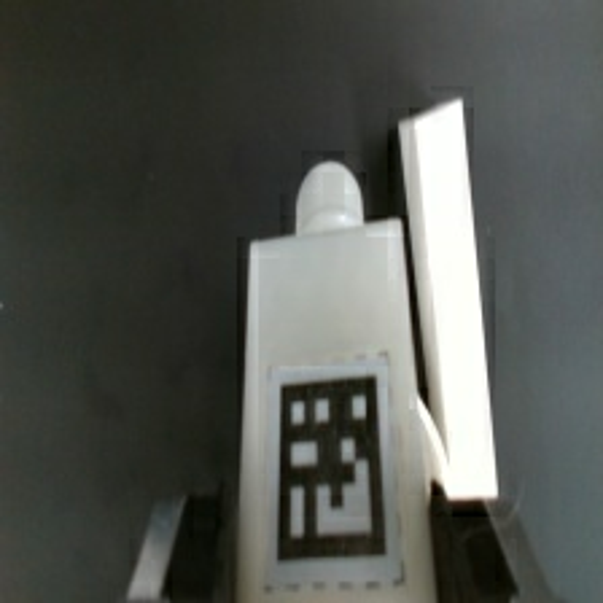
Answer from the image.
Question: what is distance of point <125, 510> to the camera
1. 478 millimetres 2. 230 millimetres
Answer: 2

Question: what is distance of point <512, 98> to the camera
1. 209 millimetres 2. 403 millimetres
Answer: 1

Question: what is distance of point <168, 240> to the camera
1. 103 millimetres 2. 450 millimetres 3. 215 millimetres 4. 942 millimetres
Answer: 3

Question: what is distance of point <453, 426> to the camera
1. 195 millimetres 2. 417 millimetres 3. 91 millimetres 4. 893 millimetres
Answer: 1

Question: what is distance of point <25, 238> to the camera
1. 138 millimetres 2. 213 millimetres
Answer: 2

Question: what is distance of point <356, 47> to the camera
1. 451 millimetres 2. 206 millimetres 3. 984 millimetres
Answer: 2

